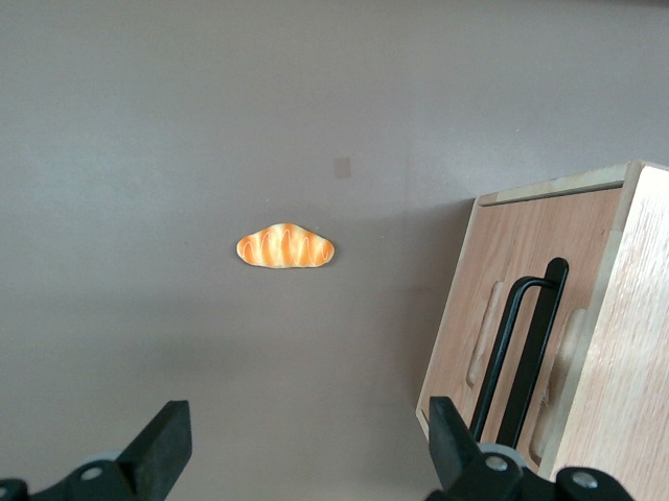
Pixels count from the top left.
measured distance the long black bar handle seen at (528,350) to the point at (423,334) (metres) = 0.266
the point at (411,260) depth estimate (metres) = 0.600
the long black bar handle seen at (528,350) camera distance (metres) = 0.346
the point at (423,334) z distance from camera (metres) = 0.607
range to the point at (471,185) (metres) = 0.595
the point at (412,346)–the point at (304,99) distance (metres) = 0.395
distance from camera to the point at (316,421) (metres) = 0.612
